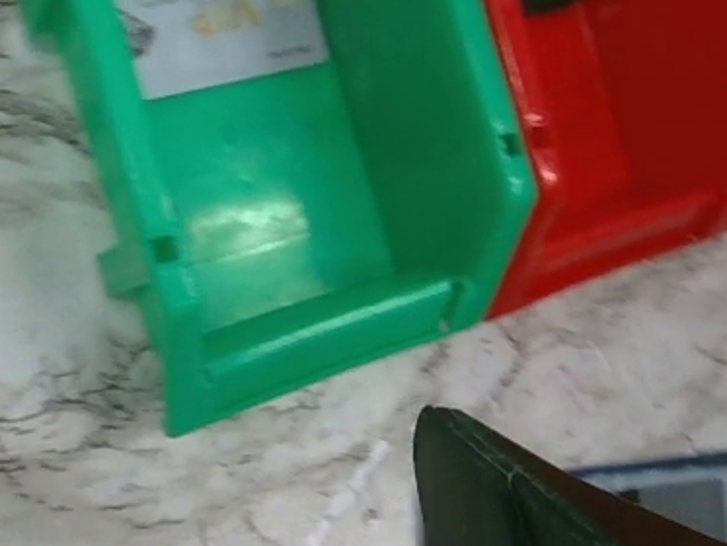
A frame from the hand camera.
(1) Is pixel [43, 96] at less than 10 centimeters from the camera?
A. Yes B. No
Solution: B
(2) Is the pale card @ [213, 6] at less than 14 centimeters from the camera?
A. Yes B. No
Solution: B
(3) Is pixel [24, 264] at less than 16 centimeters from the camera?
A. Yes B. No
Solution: B
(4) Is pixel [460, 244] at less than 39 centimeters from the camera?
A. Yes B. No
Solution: A
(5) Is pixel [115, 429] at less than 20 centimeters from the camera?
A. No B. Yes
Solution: A
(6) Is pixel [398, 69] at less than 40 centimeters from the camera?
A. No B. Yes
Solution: B
